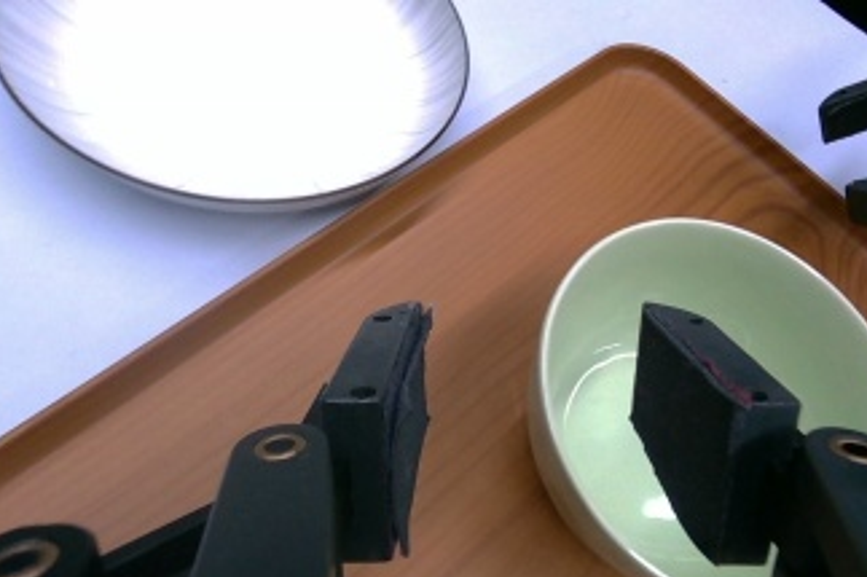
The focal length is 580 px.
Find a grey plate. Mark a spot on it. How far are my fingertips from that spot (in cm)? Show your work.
Where the fingertips would meet: pixel (525, 361), depth ~ 11.4 cm
Grey plate: pixel (250, 103), depth ~ 25.0 cm
Ahead = object depth - fingertip depth = 25.0 - 11.4 = 13.6 cm
Right of the fingertips ~ -10.6 cm
Down from the fingertips ~ -10.2 cm
Straight-line distance = sqrt(ahead**2 + right**2 + down**2) = sqrt(13.6**2 + (-10.6)**2 + (-10.2)**2) = 20.0 cm
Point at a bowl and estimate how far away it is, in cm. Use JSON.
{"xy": [693, 264], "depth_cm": 20.5}
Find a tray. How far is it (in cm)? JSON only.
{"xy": [626, 148], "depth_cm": 29.3}
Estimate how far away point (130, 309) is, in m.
0.205
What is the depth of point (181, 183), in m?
0.220
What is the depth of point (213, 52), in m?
0.257
